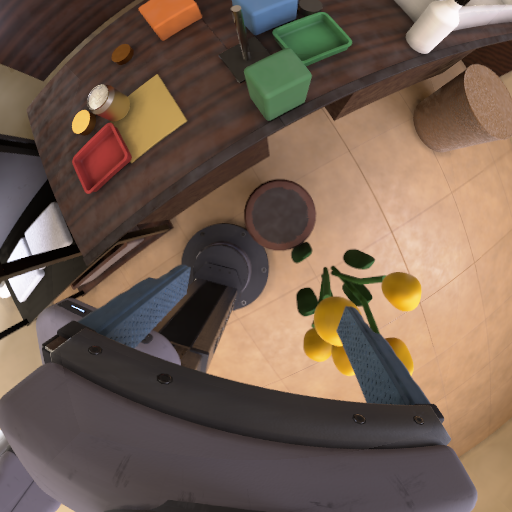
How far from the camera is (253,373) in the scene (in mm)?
1534

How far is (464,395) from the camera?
4.867 ft

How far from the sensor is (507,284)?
128.6 centimetres

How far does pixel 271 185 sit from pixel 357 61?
601 mm

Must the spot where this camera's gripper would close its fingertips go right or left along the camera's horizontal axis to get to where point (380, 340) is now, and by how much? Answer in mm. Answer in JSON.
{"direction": "right", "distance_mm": 71}

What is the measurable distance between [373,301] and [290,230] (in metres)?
0.76

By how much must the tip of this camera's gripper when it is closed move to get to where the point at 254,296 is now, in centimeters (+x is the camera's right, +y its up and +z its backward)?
(-1.6, -18.2, -117.9)

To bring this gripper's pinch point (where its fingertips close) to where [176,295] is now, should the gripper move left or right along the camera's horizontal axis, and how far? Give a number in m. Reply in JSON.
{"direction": "left", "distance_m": 0.065}

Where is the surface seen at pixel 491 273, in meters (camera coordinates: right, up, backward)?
(1.646, -0.122, -1.286)

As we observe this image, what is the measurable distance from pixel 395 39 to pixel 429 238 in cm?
120.8

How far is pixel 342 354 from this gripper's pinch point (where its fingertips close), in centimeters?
39.4

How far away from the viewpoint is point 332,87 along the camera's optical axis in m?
0.43

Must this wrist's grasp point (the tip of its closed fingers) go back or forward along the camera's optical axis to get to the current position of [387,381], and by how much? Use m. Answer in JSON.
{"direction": "back", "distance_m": 0.099}

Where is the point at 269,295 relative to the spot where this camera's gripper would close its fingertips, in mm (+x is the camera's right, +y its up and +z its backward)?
(67, -183, -1220)

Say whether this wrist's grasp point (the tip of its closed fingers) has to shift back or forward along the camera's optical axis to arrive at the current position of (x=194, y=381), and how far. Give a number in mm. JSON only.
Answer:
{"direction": "back", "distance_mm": 138}

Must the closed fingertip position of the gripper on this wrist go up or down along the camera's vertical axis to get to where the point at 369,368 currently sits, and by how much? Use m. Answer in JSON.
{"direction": "down", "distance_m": 0.028}

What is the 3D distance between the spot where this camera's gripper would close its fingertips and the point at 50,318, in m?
0.36

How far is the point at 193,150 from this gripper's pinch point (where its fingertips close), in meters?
0.39

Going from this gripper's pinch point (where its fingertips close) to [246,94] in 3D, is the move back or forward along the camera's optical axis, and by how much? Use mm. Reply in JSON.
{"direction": "forward", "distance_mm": 243}

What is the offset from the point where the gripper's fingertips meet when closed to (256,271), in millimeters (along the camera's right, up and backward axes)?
(-5, -45, -1151)
